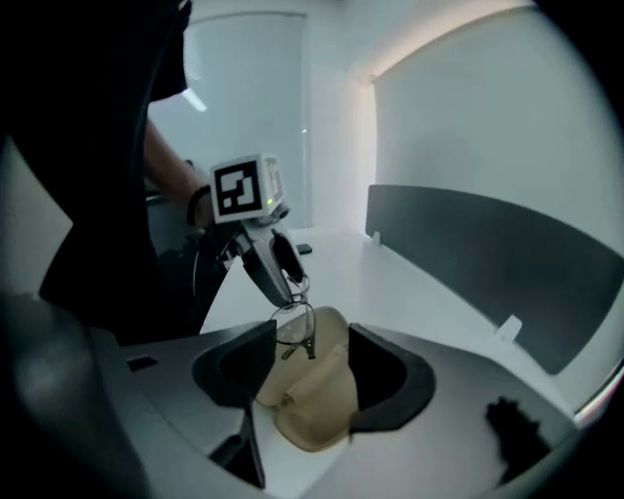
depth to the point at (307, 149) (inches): 28.5
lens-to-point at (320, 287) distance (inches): 14.0
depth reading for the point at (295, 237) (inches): 27.1
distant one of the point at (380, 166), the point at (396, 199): point at (380, 166)
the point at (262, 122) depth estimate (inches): 24.7
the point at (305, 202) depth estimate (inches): 32.5
